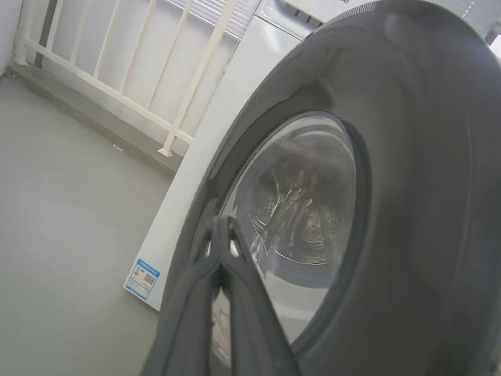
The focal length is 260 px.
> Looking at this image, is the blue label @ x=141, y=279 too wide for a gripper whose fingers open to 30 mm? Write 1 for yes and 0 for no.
1
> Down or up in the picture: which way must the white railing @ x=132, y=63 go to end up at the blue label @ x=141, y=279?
down
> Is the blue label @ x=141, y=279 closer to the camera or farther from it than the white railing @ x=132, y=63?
closer
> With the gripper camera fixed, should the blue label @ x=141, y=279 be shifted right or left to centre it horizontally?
right
